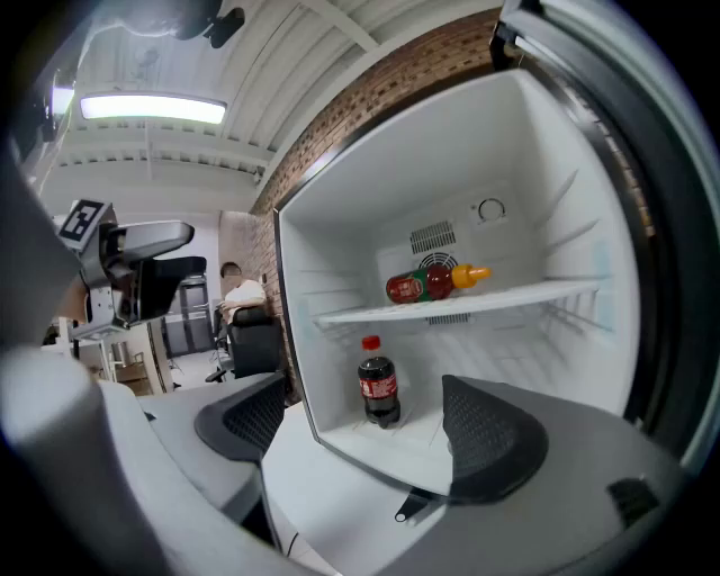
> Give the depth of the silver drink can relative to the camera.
I can't spot any silver drink can.
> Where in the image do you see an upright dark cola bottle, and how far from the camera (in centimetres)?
(377, 387), 24.5 cm
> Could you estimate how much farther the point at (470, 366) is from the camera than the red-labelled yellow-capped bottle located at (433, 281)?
By about 4.7 cm.
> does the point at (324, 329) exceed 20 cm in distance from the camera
Yes.
